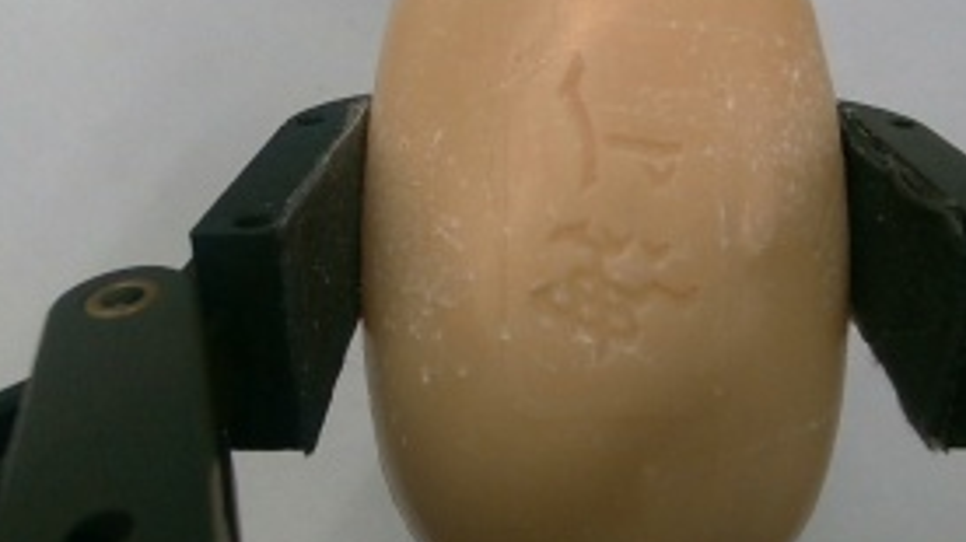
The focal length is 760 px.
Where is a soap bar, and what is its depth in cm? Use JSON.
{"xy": [607, 225], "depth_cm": 7.7}
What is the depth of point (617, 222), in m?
0.08
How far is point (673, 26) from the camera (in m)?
0.08
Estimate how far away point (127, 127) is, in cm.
19.1
